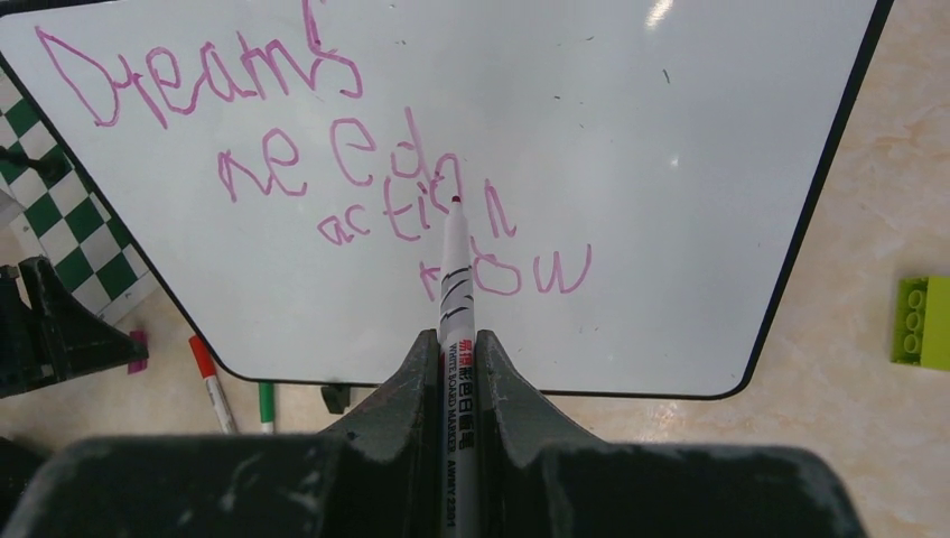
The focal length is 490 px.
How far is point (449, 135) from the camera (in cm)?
24.5
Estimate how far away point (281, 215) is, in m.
0.296
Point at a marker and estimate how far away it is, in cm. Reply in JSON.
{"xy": [456, 307], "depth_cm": 13.7}
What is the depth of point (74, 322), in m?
0.396
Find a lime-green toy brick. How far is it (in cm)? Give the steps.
Position in the image: (921, 319)
Edges: (920, 278), (920, 365)
Apparent size = 365 - 278 = 87 px
True size: about 6.3 cm
Depth = focal length * true size / apparent size = 490 * 6.3 / 87 = 35.5 cm
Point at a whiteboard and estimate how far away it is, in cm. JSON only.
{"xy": [622, 118], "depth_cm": 22.5}
